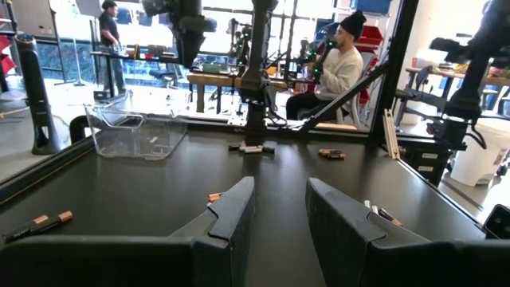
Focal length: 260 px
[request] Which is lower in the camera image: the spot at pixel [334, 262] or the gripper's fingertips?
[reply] the spot at pixel [334, 262]
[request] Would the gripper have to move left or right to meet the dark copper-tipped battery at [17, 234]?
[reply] left
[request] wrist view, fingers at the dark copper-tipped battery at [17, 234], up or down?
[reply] down
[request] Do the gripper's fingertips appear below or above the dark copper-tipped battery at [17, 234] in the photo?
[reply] above
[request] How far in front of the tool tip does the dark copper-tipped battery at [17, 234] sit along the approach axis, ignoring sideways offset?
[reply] ~16.7 cm
